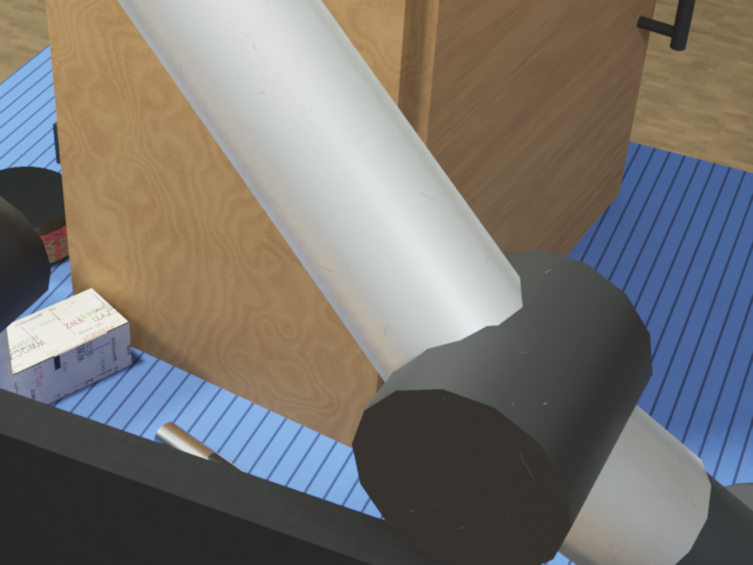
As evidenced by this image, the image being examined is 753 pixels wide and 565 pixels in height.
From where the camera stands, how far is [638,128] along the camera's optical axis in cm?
275.5

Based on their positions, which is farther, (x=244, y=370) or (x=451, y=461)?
(x=244, y=370)

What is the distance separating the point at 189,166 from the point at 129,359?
16.2cm

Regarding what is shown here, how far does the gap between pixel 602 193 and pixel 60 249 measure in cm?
39.3

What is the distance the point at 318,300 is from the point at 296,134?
41.6cm

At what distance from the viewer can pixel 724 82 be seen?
2.909m

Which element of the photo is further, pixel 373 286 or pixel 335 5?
pixel 335 5

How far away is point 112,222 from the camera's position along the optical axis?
0.906 m

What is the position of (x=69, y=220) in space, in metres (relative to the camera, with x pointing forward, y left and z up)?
(0.928, 0.193, 0.039)

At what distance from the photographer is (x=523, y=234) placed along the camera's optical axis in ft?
3.126

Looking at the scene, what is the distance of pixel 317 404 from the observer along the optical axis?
895 mm

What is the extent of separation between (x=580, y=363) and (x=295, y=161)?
10.2 centimetres

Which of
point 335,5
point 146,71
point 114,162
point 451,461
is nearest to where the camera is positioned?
point 451,461

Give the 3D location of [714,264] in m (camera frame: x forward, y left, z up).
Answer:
(1.069, -0.245, 0.013)

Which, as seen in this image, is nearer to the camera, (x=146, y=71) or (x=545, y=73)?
(x=146, y=71)

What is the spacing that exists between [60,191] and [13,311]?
0.347m

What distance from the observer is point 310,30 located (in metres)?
0.443

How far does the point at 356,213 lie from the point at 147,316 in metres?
0.526

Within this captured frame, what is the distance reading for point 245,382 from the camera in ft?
3.021

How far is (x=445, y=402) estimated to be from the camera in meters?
0.408

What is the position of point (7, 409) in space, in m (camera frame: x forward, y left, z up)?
(0.536, 0.134, -0.046)

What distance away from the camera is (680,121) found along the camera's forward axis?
9.132 feet

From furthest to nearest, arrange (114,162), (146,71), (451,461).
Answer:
(114,162)
(146,71)
(451,461)
